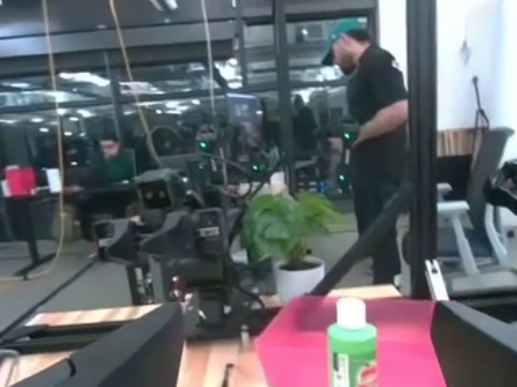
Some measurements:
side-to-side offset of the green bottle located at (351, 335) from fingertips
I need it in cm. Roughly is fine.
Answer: right by 6 centimetres
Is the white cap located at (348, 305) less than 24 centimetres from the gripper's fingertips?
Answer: nope
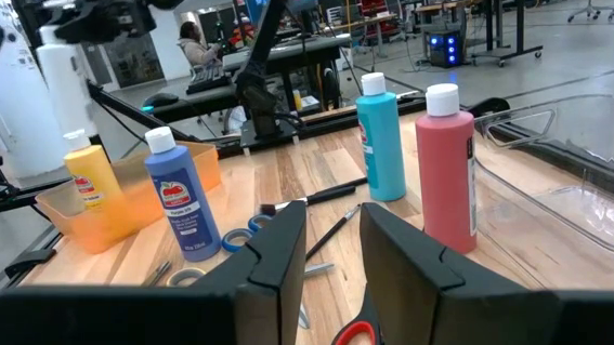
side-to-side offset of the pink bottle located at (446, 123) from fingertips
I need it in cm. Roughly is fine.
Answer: right by 11 centimetres
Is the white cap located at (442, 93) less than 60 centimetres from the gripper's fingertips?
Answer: yep
